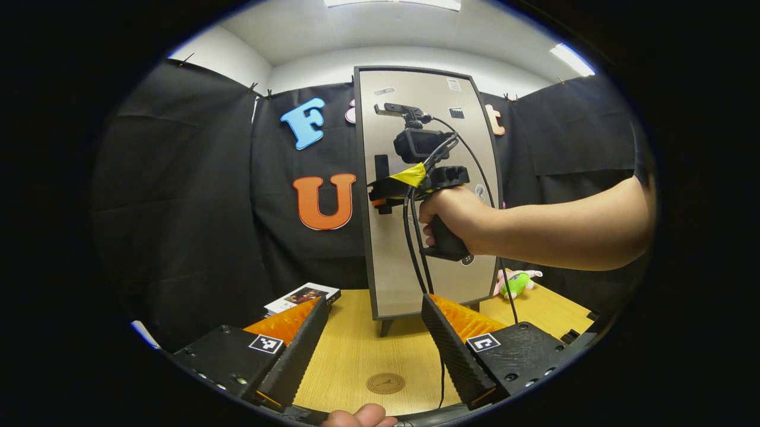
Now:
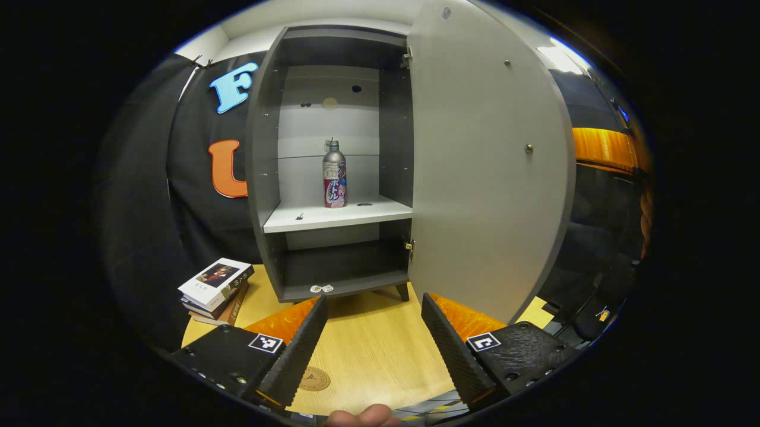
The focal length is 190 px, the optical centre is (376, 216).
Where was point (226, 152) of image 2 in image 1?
[311, 187]
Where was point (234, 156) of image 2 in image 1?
[319, 192]
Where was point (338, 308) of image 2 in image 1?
[421, 327]
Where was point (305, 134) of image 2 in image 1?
hidden
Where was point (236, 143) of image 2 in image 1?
[320, 180]
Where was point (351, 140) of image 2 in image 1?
hidden
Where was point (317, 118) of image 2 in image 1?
hidden
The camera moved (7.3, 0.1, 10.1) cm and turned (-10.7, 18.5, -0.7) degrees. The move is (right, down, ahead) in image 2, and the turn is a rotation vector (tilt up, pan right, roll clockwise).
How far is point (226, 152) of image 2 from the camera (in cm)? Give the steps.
Same point in image 1: (311, 187)
Lens distortion: too large to triangulate
Estimated depth ~ 56.6 cm
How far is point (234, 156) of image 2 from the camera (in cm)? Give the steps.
Same point in image 1: (319, 192)
Lens distortion: too large to triangulate
Estimated depth ~ 58.9 cm
